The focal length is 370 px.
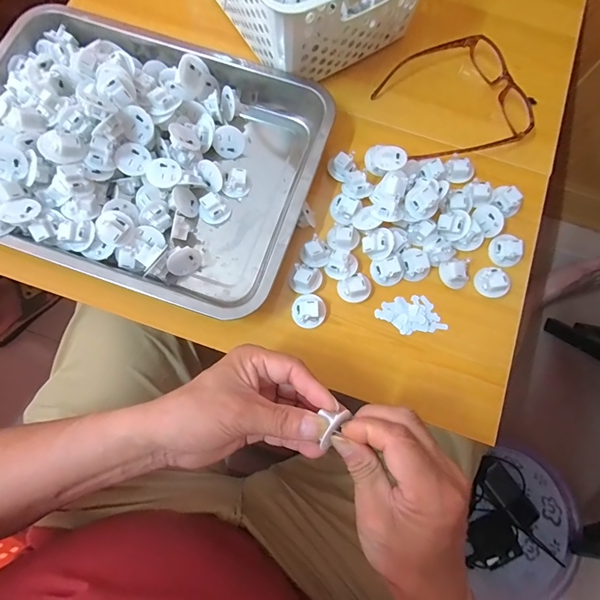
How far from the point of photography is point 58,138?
332 millimetres

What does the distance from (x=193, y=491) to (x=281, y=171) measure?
34.8 cm

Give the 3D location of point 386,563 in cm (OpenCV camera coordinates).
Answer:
(5.3, 16.1, 22.8)

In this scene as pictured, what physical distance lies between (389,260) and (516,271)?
0.450ft

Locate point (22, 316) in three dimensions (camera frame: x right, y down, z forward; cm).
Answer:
(-61.7, 3.6, 82.9)

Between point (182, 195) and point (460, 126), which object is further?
point (460, 126)

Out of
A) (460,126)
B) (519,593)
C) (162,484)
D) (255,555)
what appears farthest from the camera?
(519,593)

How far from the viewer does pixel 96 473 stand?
0.270 meters

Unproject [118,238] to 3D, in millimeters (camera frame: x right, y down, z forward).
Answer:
(-168, -57, 346)

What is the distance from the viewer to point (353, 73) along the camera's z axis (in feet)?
1.415

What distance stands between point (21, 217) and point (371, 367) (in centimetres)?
34.5

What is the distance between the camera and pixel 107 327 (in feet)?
1.337

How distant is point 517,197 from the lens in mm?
380

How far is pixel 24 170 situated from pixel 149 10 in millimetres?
277

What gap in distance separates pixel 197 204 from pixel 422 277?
0.242 m

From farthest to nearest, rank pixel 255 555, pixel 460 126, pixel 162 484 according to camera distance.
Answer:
pixel 460 126, pixel 162 484, pixel 255 555

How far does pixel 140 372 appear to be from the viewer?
16.29 inches

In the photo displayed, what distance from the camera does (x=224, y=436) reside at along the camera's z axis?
0.833 feet

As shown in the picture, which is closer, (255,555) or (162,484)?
(255,555)

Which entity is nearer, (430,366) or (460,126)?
(430,366)

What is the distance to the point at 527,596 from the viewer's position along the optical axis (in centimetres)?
70.4

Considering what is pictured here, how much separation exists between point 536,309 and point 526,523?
446 mm

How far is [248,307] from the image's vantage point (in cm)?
32.9
